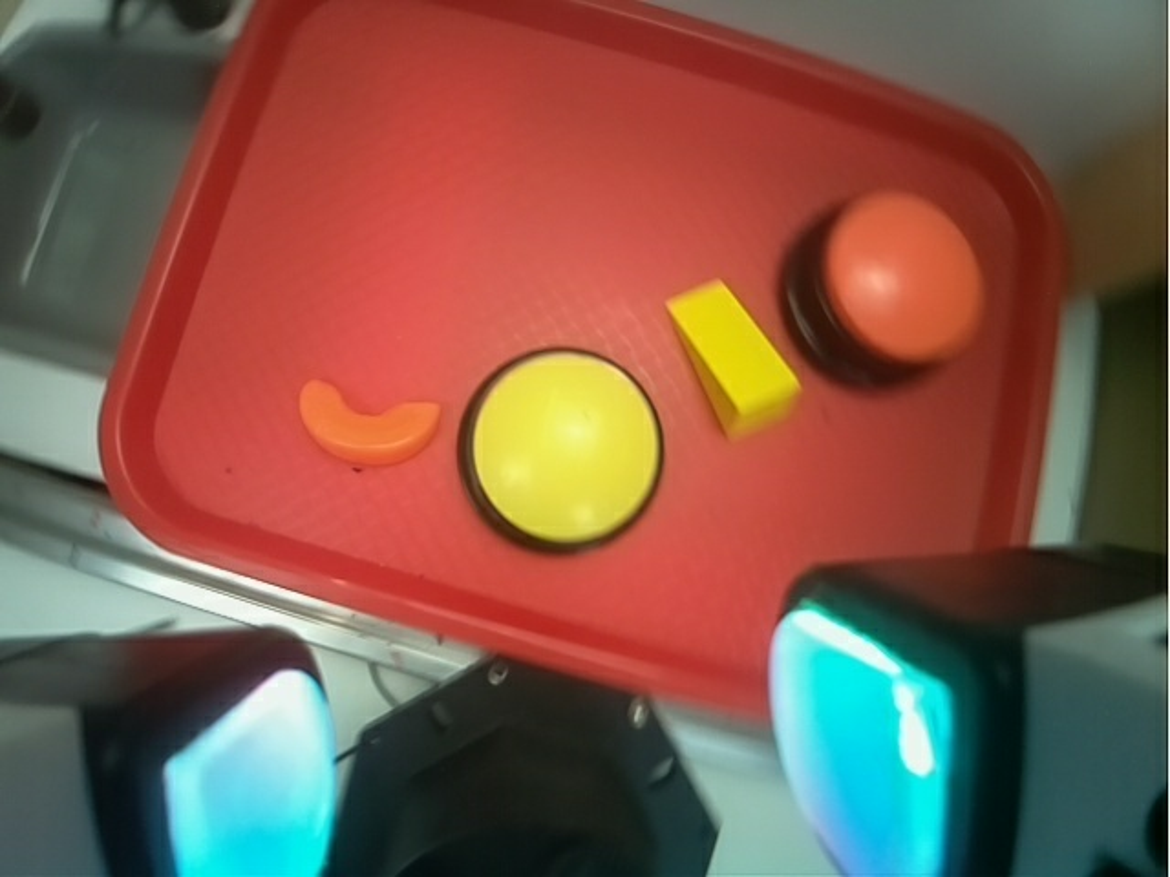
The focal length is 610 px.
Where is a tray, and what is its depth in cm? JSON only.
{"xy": [549, 108], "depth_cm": 27.9}
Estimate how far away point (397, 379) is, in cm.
26.3
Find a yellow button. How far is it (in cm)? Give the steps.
Position in the image: (560, 450)
Endpoints: (562, 349), (562, 552)
Span in pixels = 552 − 349 = 203 px
Real span ≈ 7.9 cm
Depth = focal length × real span / span in pixels = 610 × 7.9 / 203 = 23.7 cm
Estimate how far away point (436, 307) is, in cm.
26.7
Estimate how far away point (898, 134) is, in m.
0.286
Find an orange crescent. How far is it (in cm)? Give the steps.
Position in the image: (368, 422)
Endpoints: (300, 417), (429, 442)
Span in pixels = √((429 − 300)² + (442 − 417)²) = 131 px
Real span ≈ 5.5 cm
Depth = focal length × real span / span in pixels = 610 × 5.5 / 131 = 25.6 cm
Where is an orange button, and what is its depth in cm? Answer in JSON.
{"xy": [898, 278], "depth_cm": 23.6}
